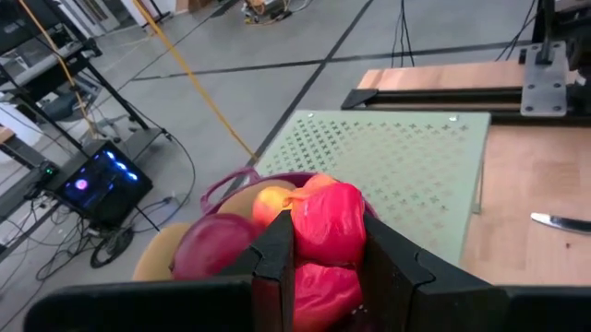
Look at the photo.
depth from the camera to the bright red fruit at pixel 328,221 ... 0.09m
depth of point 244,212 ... 0.19m
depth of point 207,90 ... 3.26m
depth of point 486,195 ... 0.39m
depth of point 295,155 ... 0.35m
